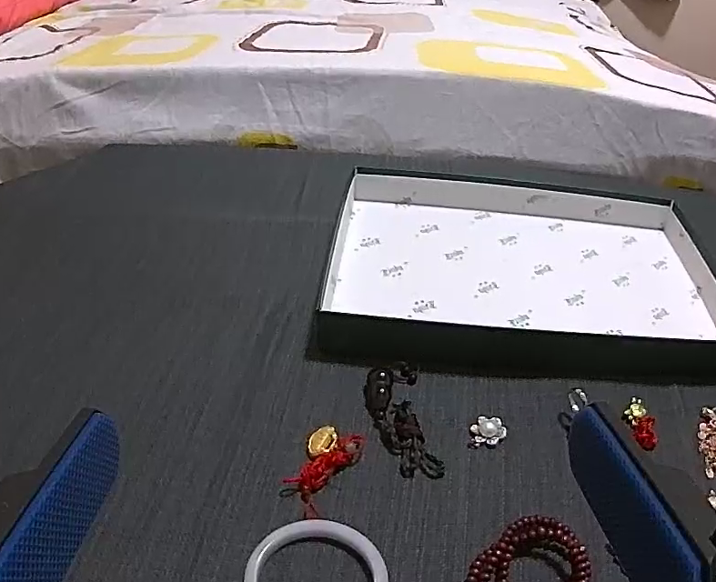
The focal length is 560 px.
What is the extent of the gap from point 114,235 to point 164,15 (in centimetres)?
74.8

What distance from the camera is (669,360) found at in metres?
0.35

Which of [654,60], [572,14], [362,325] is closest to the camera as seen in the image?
[362,325]

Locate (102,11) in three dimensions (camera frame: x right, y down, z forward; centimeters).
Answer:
(-60.5, -65.5, 109.8)

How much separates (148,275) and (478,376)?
0.899 feet

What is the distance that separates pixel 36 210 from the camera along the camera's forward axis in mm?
523

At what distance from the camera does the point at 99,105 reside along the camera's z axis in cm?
69.6

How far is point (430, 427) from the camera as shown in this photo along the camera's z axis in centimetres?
33.1

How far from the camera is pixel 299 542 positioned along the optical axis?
26.8cm

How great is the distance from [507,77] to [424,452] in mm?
520

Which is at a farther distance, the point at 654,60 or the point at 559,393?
the point at 654,60

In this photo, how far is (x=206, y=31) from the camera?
2.863 feet

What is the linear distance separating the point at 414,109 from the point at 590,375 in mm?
429

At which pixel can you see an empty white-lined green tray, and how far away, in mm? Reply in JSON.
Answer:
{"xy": [529, 355], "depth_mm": 360}

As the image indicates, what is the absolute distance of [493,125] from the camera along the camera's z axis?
2.191 feet

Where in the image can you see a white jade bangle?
(317, 570)

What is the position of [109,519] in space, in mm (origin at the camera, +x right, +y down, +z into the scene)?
(-135, 127, 266)

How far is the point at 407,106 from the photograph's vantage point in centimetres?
67.0

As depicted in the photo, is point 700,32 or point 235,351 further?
point 700,32
